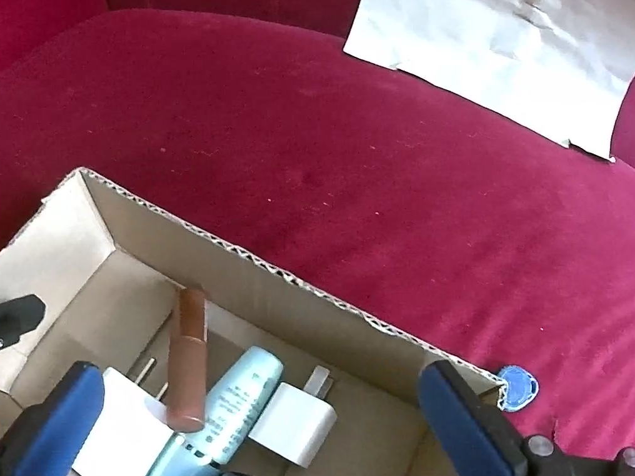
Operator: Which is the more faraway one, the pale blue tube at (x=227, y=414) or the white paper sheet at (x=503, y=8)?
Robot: It's the white paper sheet.
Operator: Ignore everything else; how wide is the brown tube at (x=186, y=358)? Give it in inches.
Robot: Something like 0.7 inches.
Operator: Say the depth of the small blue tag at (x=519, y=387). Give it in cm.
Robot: Depth: 17.4 centimetres.
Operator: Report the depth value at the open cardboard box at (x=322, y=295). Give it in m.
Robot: Depth: 0.140 metres.
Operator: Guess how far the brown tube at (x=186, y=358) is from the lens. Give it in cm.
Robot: About 15.4 centimetres.
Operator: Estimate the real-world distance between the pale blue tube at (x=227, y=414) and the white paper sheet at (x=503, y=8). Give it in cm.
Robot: That's roughly 41.5 centimetres.
